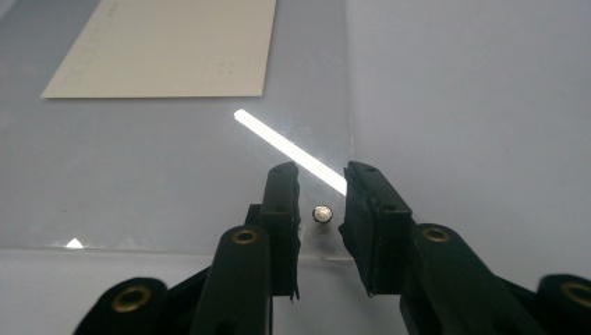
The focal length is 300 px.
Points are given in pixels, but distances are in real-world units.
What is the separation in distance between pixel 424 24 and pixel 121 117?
0.19 metres

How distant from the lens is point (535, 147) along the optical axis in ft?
0.46

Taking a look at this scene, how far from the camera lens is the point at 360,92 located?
163 mm

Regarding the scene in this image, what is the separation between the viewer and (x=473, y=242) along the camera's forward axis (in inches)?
4.77

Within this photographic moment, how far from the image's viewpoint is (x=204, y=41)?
191 millimetres

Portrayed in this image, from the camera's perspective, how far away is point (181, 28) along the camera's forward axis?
0.20 meters

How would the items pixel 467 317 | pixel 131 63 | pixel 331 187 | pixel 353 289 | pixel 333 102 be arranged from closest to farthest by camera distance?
pixel 467 317 < pixel 353 289 < pixel 331 187 < pixel 333 102 < pixel 131 63

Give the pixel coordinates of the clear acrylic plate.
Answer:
(173, 173)

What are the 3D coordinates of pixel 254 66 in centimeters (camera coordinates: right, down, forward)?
(-2.3, -6.0, 17.7)

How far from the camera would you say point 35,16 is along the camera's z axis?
0.22 metres

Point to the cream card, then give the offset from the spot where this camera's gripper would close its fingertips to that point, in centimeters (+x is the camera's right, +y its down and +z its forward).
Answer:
[173,48], offset (-8.5, -8.4, 7.7)

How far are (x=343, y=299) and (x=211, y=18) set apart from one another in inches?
7.44

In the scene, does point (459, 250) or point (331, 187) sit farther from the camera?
point (331, 187)

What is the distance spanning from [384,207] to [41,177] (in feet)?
0.54

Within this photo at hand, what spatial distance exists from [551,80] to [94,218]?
0.24 m

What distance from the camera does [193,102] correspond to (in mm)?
166

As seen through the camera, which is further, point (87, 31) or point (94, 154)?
point (87, 31)

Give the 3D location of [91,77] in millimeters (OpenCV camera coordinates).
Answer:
(-123, -55, 181)

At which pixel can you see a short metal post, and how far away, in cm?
(321, 212), 12.3 cm

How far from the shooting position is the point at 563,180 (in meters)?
0.13
